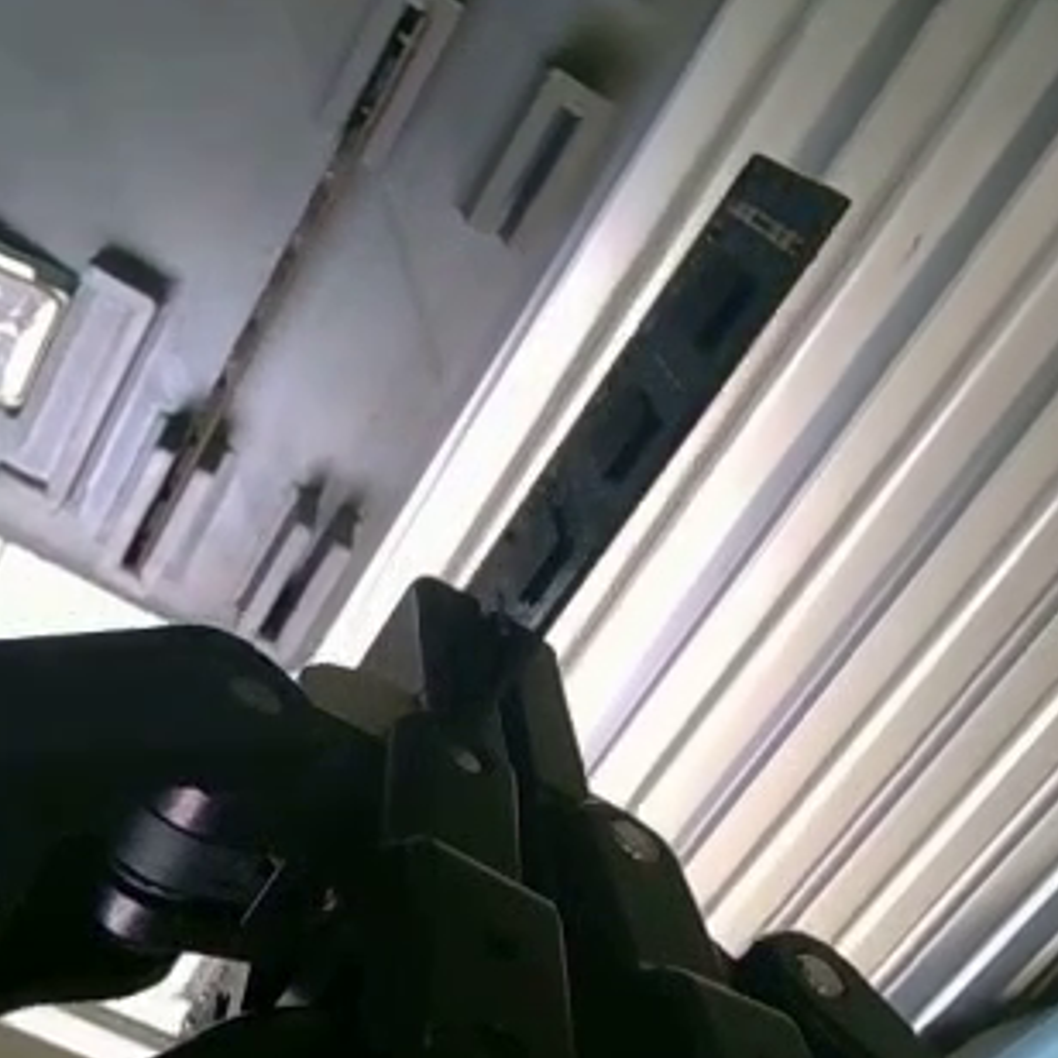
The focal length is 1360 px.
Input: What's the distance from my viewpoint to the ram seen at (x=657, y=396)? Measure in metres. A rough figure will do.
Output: 0.14 metres
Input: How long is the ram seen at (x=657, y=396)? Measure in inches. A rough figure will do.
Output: 2 inches
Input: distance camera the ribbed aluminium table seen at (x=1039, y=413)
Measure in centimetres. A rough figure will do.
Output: 33 centimetres
